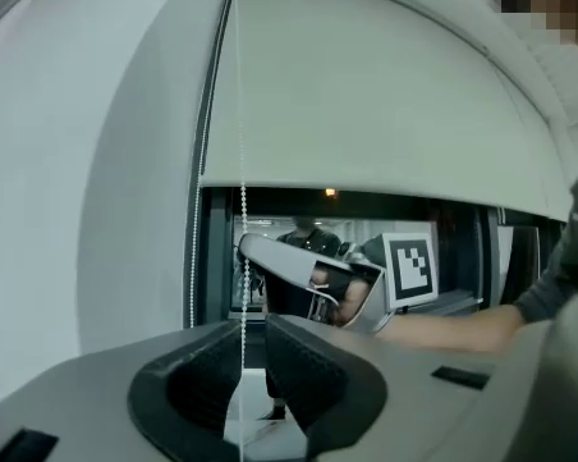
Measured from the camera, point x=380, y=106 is 395 mm away.
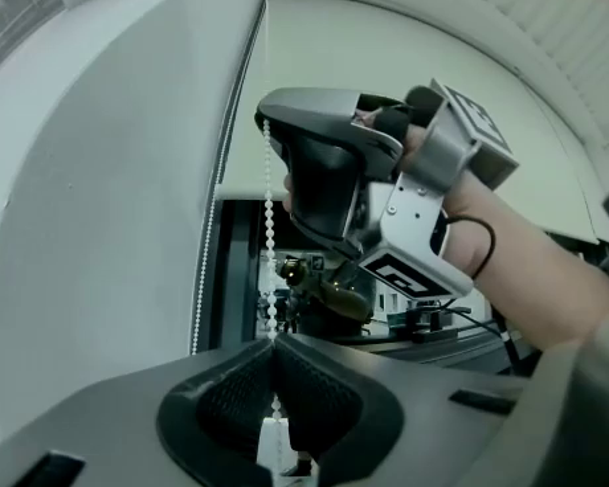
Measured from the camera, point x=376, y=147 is 117 mm away.
